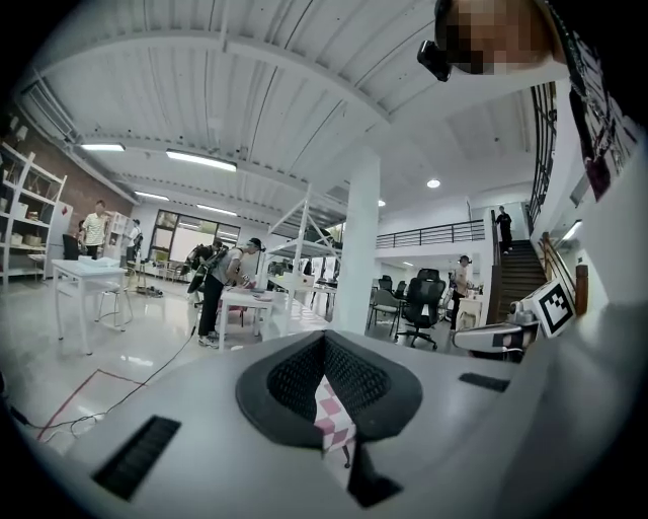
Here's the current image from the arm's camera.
I need to know: is pixel (277, 192) nearer the camera than pixel (398, 339) is? Answer in JSON. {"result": false}
From where this photo was taken, how far away is pixel (199, 313) (m)? No need to be exact. Answer in JSON. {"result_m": 2.4}
Distance to pixel (271, 170) exceeds distance to pixel (304, 314) by how much (m)? No need to be exact. Answer in JSON. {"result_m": 0.6}
I need to know: is pixel (269, 210) over 11 meters from the camera? Answer in JSON. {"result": false}
